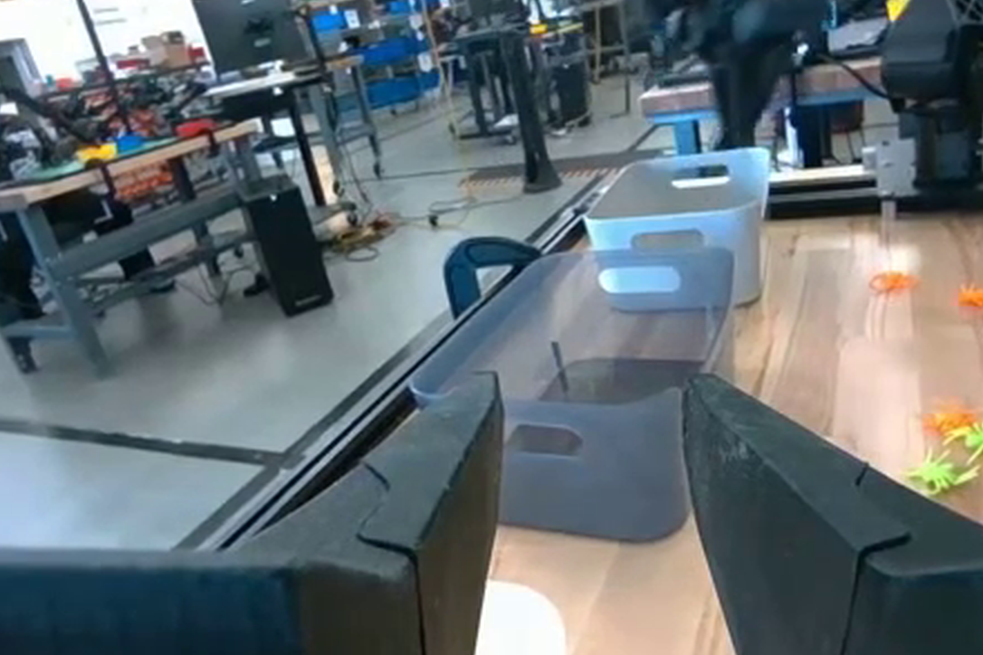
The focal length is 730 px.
Aiming the end effector at the green spider at (934, 477) requires, in the camera image, a move down.
In the left-right direction, the green spider at (934, 477) is displaced from the claw by 7.2 in to the right.
In the gripper's forward direction, the gap from the tips to the green spider at (934, 477) measures 7.8 in.
